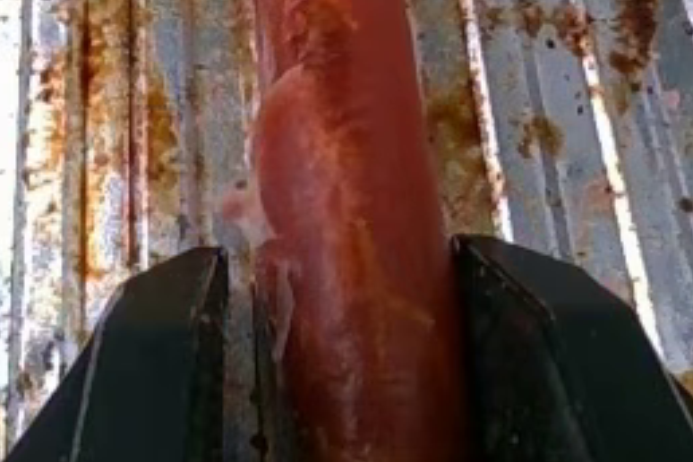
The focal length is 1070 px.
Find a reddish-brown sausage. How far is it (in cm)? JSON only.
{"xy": [347, 245], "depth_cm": 8.6}
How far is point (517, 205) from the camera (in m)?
0.114
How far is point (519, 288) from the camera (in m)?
0.081
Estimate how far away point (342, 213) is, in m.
0.088
